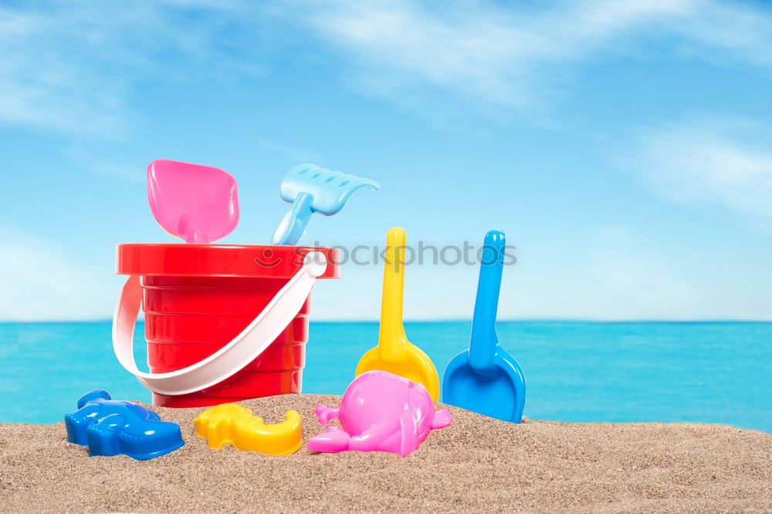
What depth does the camera see the pink sand mold at column 379, row 416 at? Report lengths in inches.
~30.1 in

The blue plastic shovel at column 484, row 353 closer than 30 in to the lens? Write 1 for yes and 0 for no.
0

What's the distance from my viewpoint to the red bucket at column 215, row 313? Report lengths in inches.
~35.4 in

